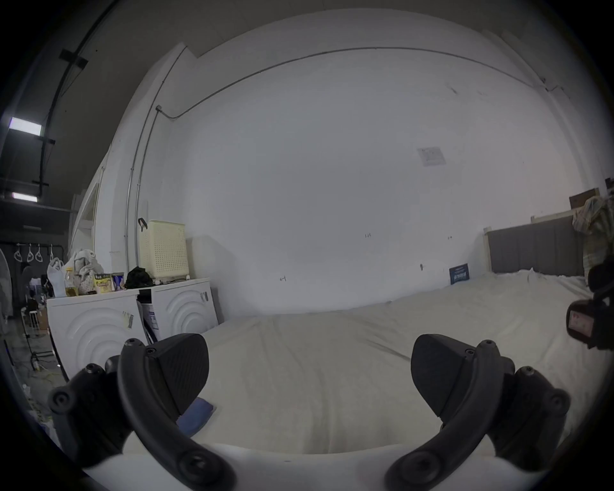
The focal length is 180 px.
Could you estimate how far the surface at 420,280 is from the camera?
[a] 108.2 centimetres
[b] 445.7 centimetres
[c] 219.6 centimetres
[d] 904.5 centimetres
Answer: [a] 108.2 centimetres
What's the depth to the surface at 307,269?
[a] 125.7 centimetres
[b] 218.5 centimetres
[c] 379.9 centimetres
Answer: [a] 125.7 centimetres
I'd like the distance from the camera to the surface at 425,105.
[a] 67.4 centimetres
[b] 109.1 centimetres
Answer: [b] 109.1 centimetres
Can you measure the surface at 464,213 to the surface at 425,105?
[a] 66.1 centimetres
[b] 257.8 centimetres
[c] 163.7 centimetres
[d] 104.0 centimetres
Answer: [d] 104.0 centimetres
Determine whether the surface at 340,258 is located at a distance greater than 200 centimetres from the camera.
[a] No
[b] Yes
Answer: [a] No
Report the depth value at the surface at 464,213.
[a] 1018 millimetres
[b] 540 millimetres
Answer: [a] 1018 millimetres
